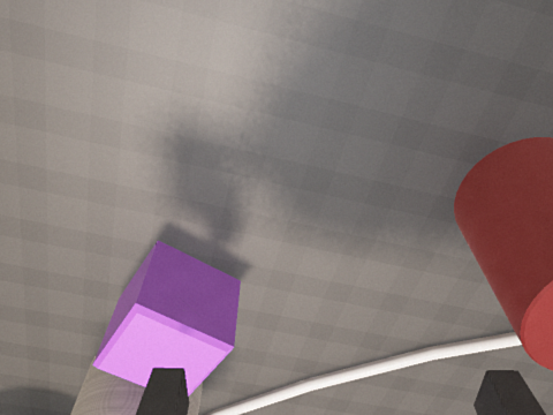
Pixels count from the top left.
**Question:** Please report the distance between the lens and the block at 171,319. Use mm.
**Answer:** 123 mm

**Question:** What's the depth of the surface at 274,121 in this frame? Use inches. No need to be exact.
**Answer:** 5 in

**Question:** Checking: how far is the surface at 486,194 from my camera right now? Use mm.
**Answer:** 119 mm

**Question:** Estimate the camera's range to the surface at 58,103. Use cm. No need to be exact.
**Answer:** 12 cm

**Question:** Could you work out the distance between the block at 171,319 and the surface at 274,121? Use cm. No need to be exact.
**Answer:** 6 cm

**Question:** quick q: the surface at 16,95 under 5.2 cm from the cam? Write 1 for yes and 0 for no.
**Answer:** 0

